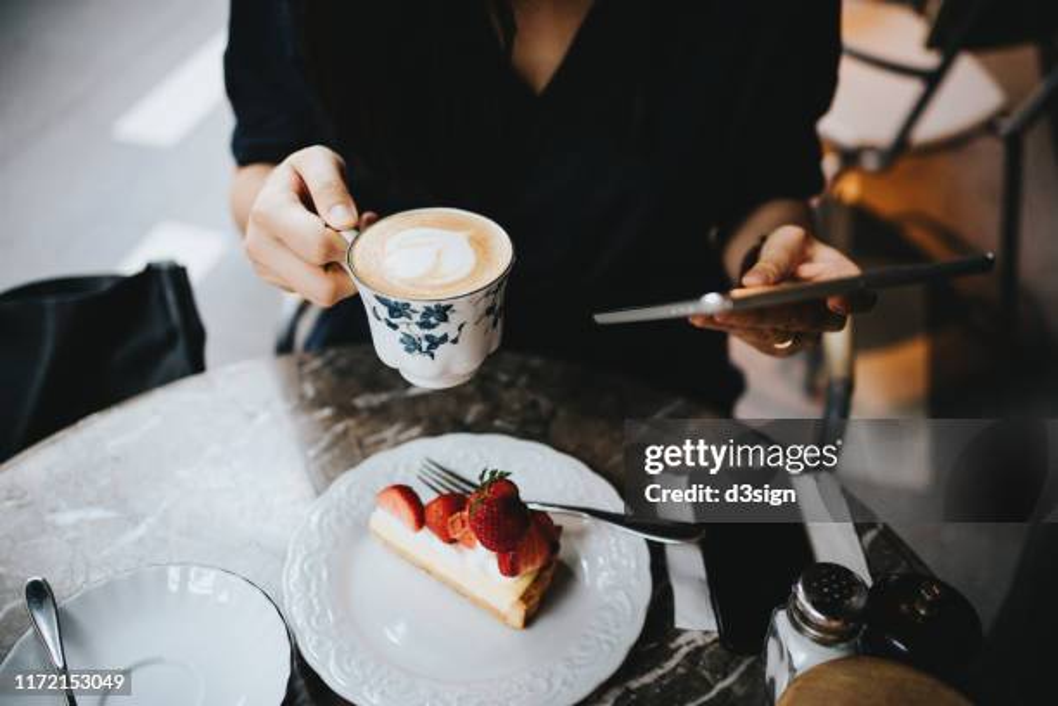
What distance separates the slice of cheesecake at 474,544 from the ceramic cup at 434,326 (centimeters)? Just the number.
14.3
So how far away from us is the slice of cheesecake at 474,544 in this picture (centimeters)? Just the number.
70.3
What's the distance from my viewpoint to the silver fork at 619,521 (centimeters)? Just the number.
71.6
